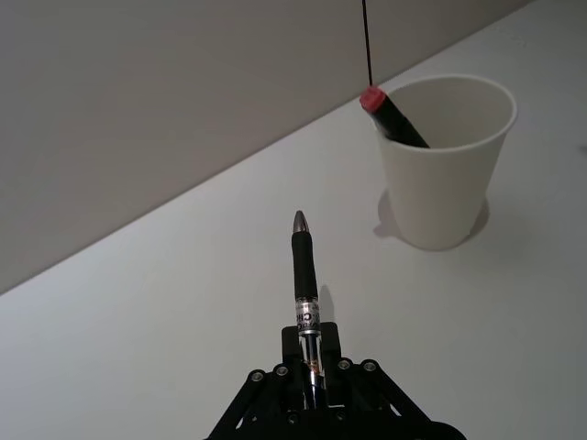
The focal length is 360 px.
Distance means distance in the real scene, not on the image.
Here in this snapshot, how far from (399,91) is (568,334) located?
0.20 meters

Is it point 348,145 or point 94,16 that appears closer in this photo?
point 94,16

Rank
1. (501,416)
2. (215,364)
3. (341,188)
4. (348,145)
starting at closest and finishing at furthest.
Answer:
(501,416) → (215,364) → (341,188) → (348,145)

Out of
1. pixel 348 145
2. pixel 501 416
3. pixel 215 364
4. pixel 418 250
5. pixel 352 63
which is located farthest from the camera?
pixel 352 63

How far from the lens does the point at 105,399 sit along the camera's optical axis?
27.7cm

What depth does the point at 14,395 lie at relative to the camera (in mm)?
293

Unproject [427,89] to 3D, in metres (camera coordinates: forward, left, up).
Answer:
(0.266, -0.098, 0.093)

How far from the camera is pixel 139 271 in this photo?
1.167 feet

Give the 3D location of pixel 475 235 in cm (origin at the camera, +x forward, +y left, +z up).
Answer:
(30.7, -15.4, -1.8)

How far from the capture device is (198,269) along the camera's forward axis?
346 millimetres

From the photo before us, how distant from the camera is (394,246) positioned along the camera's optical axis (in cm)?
31.7

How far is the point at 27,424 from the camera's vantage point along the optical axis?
0.903 ft

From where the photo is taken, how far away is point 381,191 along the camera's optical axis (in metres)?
0.37

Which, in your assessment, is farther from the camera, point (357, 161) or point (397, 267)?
point (357, 161)

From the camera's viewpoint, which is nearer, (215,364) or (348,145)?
(215,364)

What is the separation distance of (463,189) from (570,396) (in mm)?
142

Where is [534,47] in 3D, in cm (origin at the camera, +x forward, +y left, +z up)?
(49.7, -33.2, 23.3)

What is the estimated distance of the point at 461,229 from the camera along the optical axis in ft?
0.95

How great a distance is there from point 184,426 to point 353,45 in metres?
0.45

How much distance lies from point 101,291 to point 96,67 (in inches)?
8.28

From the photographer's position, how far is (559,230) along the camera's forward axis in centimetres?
29.3

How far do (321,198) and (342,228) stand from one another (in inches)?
1.94

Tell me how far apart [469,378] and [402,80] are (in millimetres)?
402
